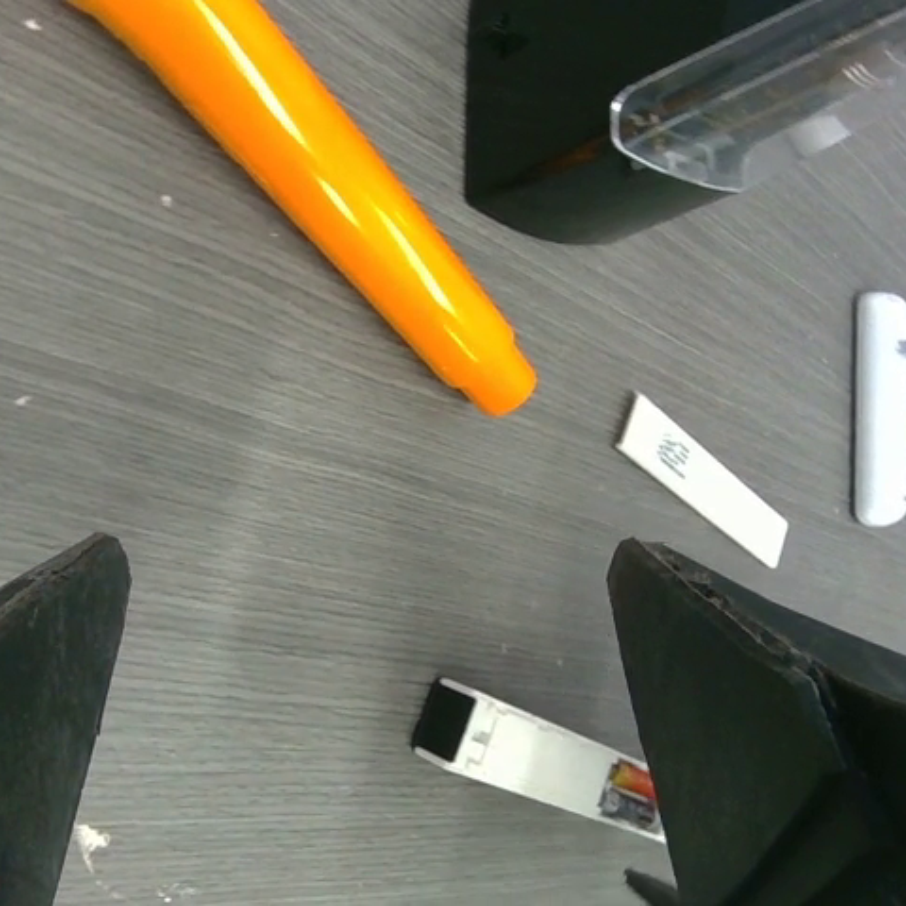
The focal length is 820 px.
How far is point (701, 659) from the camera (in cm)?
11.0
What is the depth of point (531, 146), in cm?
28.7
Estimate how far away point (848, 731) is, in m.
0.08
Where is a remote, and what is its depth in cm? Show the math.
Location: (523, 746)
Endpoints: (533, 798), (560, 728)
Size in the image = √((560 − 533)² + (798 − 728)²) = 75 px
Real size ≈ 2.8 cm
Distance from the camera = focal length × real size ÷ size in the image = 820 × 2.8 ÷ 75 = 30.6 cm
